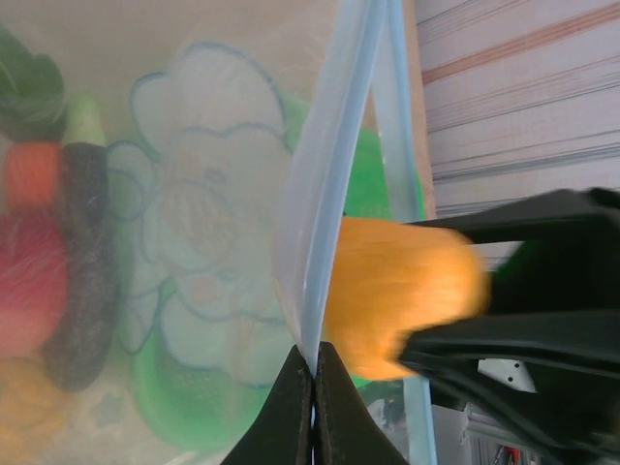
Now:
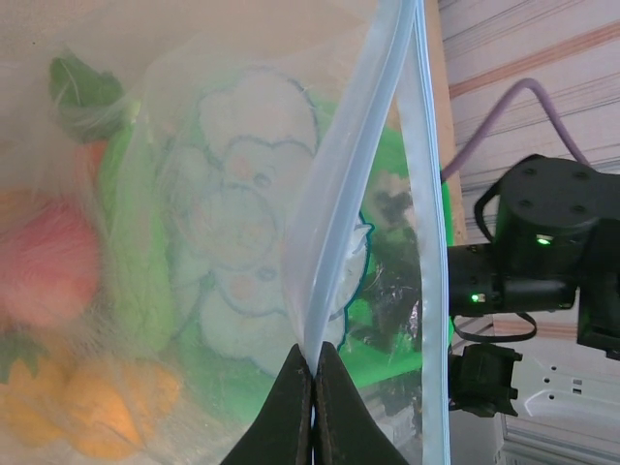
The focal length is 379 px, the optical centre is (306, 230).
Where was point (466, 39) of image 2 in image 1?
[439, 24]
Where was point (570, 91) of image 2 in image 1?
[539, 82]
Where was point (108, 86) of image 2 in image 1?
[50, 78]
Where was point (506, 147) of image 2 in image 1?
[476, 137]
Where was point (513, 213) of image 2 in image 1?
moved
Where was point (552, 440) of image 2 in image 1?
hidden
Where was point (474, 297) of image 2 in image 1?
moved
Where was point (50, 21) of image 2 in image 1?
out of view
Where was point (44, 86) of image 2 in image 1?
out of view
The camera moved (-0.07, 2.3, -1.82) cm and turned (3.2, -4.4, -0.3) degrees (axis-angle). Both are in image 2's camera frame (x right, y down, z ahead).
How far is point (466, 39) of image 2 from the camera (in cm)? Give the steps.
Match in image 1: (439, 24)
Lens distortion: small
Without the rotation = (439, 24) rotated by (-3.2, 4.4, 0.3) degrees = (469, 46)
Parallax in y = 46 - 39 = 7 px, too small to triangulate
Depth by eye ≈ 81.1 cm
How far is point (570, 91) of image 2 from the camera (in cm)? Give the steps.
Match in image 1: (539, 82)
Lens distortion: small
Without the rotation = (539, 82) rotated by (-3.2, 4.4, 0.3) degrees = (577, 100)
Parallax in y = 100 - 91 = 9 px, too small to triangulate
Depth by eye ≈ 68.8 cm
